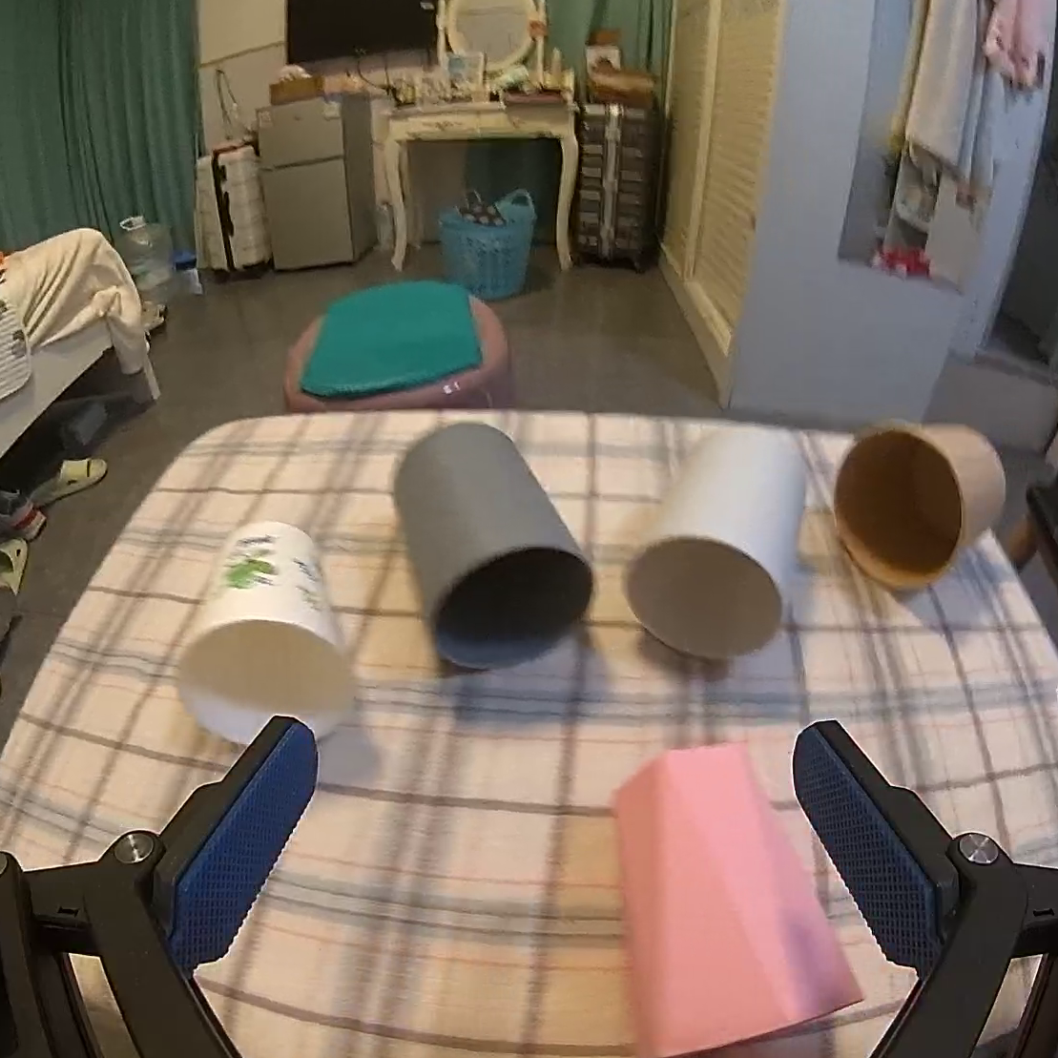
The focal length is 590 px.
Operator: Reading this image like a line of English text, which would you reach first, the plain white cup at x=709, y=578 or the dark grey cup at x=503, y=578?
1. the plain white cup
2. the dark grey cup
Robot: 2
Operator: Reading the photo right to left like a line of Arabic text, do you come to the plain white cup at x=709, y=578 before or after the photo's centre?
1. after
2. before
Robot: 2
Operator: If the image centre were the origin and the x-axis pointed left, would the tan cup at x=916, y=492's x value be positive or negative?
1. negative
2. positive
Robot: 1
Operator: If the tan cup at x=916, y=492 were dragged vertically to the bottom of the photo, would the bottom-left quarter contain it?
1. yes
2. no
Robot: 2
